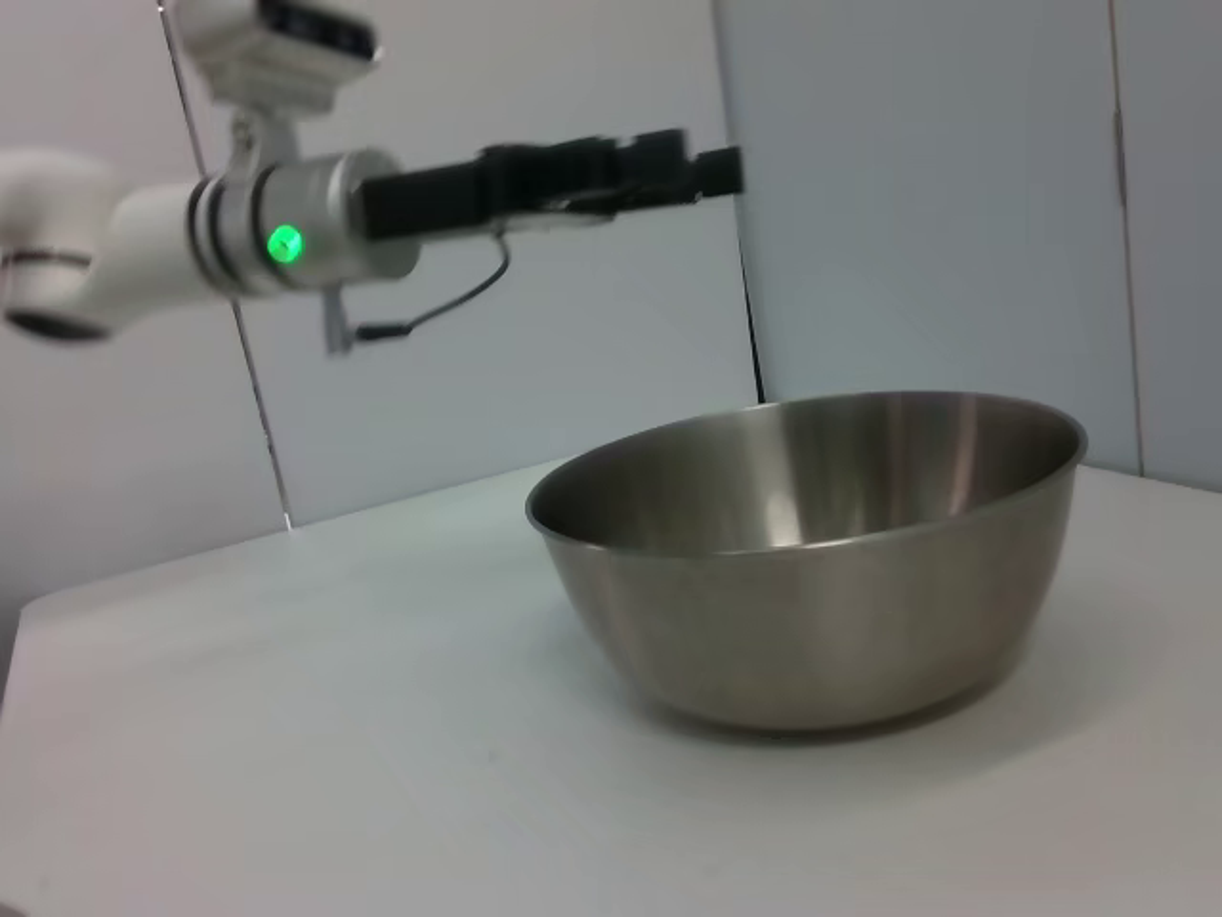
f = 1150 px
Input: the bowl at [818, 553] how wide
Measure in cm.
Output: 18.9 centimetres
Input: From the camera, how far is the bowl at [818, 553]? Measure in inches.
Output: 15.3 inches
